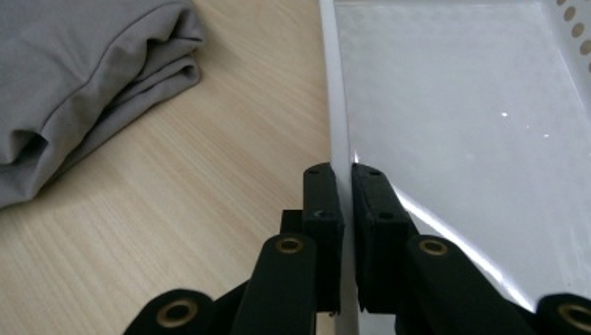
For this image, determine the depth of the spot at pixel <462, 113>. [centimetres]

20

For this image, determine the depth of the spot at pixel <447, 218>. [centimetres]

18

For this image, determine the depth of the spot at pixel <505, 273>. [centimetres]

17

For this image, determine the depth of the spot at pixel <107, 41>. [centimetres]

19

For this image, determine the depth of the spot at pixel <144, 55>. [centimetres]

19

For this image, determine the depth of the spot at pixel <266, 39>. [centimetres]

23

